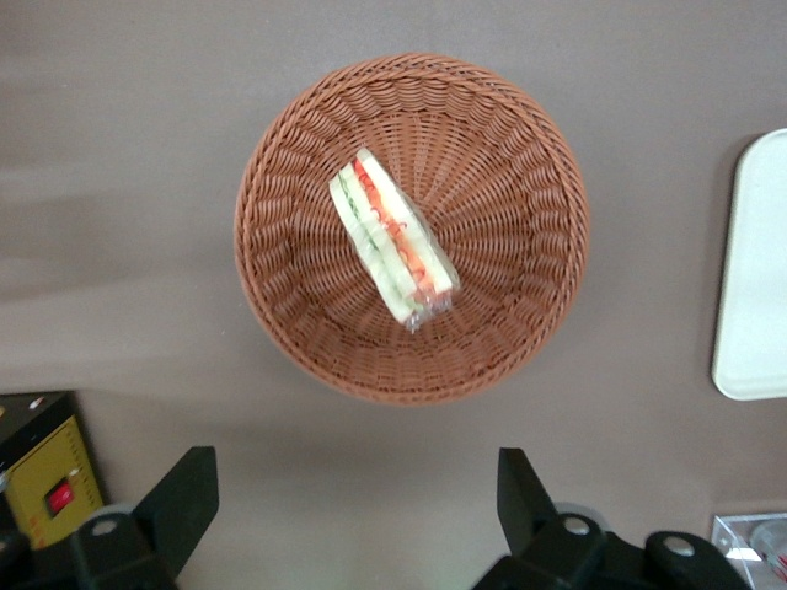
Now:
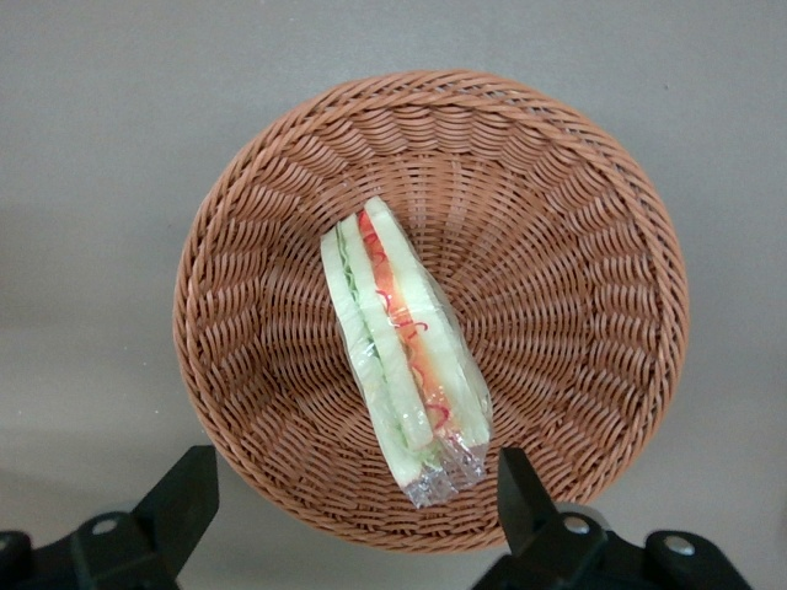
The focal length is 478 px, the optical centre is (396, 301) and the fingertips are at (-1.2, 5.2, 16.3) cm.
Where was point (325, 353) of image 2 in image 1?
[341, 269]
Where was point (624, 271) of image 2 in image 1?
[542, 179]
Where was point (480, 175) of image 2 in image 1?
[434, 124]
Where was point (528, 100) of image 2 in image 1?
[455, 67]
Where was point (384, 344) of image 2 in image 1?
[379, 240]
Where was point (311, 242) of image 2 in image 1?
[322, 188]
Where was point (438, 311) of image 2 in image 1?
[412, 214]
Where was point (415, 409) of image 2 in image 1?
[403, 275]
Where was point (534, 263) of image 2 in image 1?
[480, 182]
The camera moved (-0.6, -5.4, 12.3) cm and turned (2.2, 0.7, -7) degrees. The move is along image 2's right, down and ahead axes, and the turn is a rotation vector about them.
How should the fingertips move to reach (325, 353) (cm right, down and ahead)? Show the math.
Match in image 1: (341, 269)
Lens distortion: small
With the camera's turn undone = (341, 269) rotated by (-2.2, -0.7, 7) degrees = (338, 281)
Shift in y = 281 - 353 = -72 px
Pixels from centre = 281 - 301 = -20 px
Depth = (focal length · move down - pixels from centre · move ahead) / shift = (478 · (-5.4) - (-20) · 12.3) / (-72) = (-2581.2 - (-246)) / (-72) = -2335.2 / (-72) = 32.4 cm
Right of the camera = (x - centre x) · depth / focal length = (325 - 396) · 32.4 / 478 = -4.8 cm
Down from the camera = (y - centre y) · depth / focal length = (353 - 301) · 32.4 / 478 = 3.5 cm
Offset = (right, down, depth) - fingertips = (-4.8, 3.5, 32.4) - (-1.2, 5.2, 16.3) = (-3.6, -1.7, 16.1) cm
Is that point where the fingertips would close? no
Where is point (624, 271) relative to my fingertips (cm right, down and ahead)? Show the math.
Match in image 1: (542, 179)
Lens distortion: small
With the camera's turn undone = (542, 179) rotated by (-2.2, -0.7, 7) degrees = (547, 217)
Shift in x = 547 - 624 = -77 px
Pixels from centre = 547 - 396 = 151 px
Depth = (focal length · move right - pixels from centre · move ahead) / shift = (478 · (-0.6) - 151 · 12.3) / (-77) = (-286.8 - 1857.3) / (-77) = -2144.1 / (-77) = 27.8 cm
Right of the camera = (x - centre x) · depth / focal length = (624 - 396) · 27.8 / 478 = 13.3 cm
Down from the camera = (y - centre y) · depth / focal length = (271 - 301) · 27.8 / 478 = -1.7 cm
Offset = (right, down, depth) - fingertips = (13.3, -1.7, 27.8) - (-1.2, 5.2, 16.3) = (14.5, -6.9, 11.5) cm
Is that point where the fingertips would close? no
